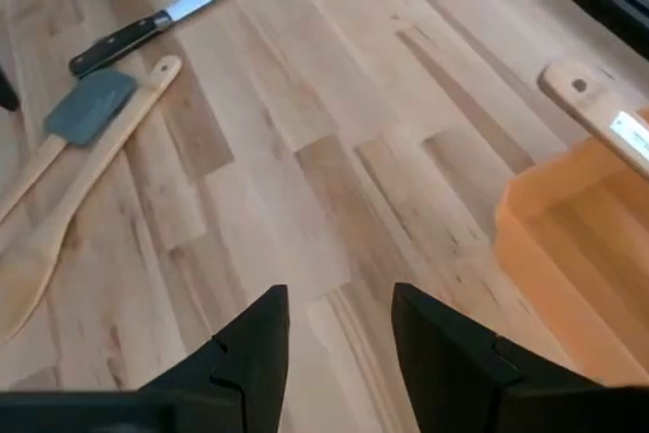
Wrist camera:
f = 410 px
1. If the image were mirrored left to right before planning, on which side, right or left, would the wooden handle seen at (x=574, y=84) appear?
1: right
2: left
2
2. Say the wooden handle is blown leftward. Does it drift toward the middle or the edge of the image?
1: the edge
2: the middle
2
